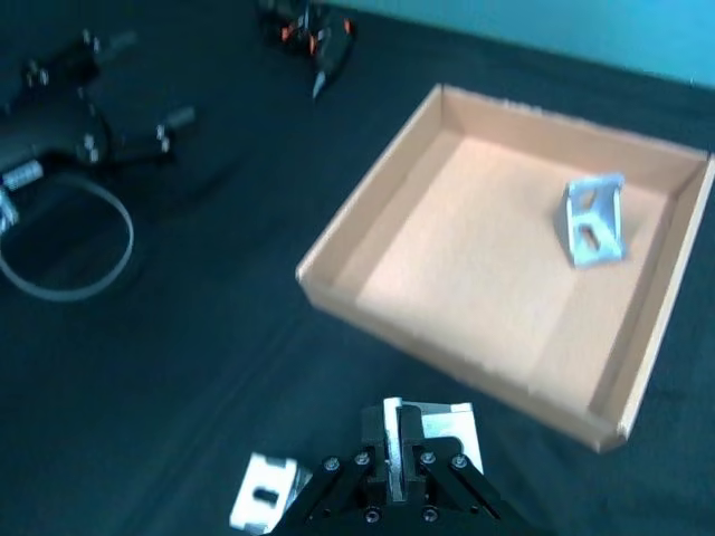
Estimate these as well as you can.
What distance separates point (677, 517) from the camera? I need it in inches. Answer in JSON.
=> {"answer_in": 8.6}
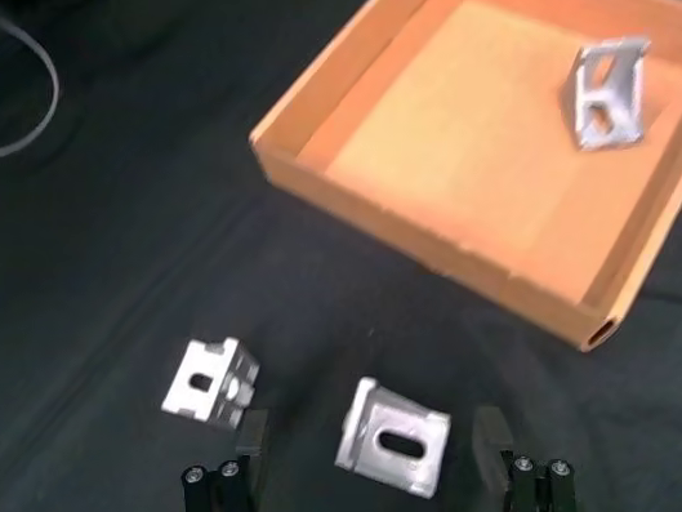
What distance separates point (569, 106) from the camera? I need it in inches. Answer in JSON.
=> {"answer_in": 11.6}
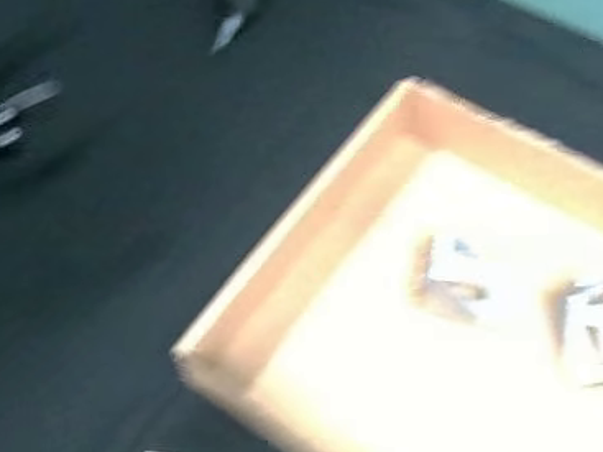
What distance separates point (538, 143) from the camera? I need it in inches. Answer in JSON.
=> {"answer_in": 13.9}
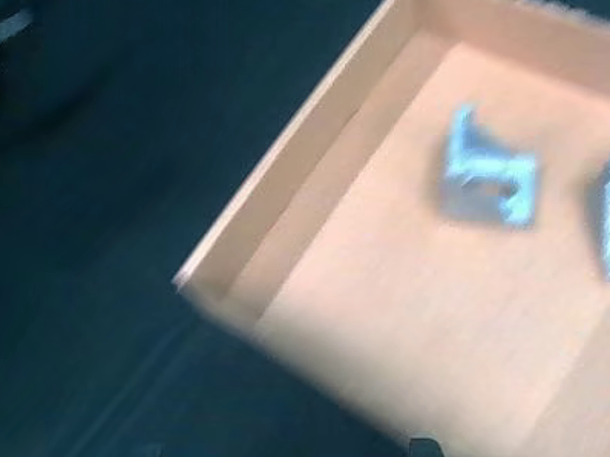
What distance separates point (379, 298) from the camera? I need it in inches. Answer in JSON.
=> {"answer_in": 11.1}
